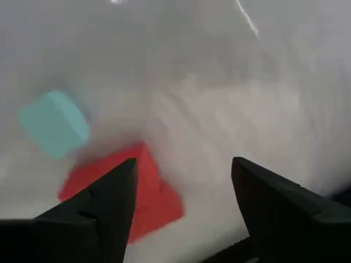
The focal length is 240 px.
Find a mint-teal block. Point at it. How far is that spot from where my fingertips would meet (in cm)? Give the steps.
Where the fingertips would meet: pixel (190, 170), depth ~ 10.9 cm
Mint-teal block: pixel (52, 122), depth ~ 16.9 cm
Ahead = object depth - fingertip depth = 16.9 - 10.9 = 6.0 cm
Right of the fingertips ~ -9.3 cm
Down from the fingertips ~ -2.4 cm
Distance = sqrt(ahead**2 + right**2 + down**2) = sqrt(6.0**2 + (-9.3)**2 + (-2.4)**2) = 11.3 cm
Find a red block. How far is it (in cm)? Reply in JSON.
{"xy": [144, 185], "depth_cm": 16.2}
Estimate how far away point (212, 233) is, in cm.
21.6
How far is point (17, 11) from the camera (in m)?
0.137
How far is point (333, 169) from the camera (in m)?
0.181
